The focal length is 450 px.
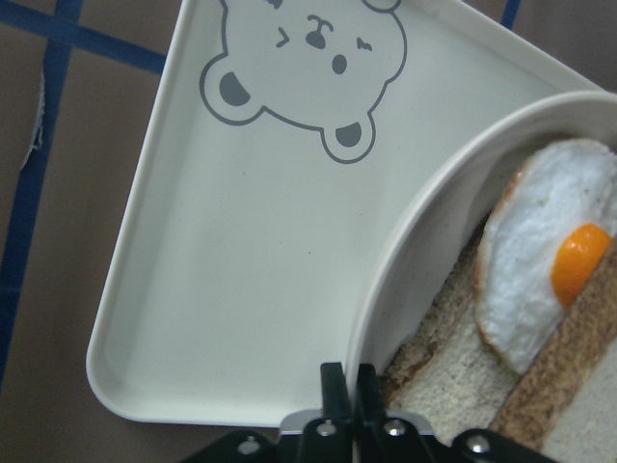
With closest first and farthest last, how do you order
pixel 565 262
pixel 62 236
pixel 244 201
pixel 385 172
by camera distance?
pixel 565 262 → pixel 62 236 → pixel 244 201 → pixel 385 172

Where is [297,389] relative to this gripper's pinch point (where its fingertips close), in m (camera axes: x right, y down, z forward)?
(-0.021, 0.038, 0.114)

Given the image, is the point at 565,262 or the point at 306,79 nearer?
the point at 565,262

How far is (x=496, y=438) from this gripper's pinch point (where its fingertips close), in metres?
0.063

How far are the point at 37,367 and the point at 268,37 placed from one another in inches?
7.94

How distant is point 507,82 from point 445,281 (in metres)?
0.175

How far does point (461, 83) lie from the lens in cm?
28.7

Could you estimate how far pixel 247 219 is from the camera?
9.68 inches

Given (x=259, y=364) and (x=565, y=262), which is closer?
(x=565, y=262)

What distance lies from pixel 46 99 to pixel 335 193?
5.99 inches

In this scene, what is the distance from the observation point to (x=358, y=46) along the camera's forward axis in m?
0.255

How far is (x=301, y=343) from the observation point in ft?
0.892

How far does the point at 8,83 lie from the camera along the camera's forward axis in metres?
0.194

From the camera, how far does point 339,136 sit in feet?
0.853

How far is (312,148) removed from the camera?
0.255 metres

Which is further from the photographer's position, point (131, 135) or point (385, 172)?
point (385, 172)

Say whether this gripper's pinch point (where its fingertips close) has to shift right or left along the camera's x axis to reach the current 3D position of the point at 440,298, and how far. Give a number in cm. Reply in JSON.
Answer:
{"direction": "right", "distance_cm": 4.5}

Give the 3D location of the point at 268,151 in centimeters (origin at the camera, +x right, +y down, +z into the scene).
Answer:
(-2.3, -4.5, 24.5)

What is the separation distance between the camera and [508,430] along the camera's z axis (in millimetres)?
163

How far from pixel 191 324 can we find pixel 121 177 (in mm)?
85

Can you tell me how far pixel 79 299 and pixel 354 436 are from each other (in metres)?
0.158

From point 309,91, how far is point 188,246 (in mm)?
108

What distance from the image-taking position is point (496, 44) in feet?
0.944

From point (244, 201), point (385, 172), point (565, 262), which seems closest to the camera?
point (565, 262)

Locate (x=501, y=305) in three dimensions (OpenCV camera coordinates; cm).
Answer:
(7.9, 3.0, 18.6)

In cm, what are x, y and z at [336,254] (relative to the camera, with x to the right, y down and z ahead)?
(1.6, 1.3, 27.2)

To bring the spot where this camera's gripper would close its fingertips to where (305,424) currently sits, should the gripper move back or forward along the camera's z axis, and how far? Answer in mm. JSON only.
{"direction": "back", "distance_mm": 42}
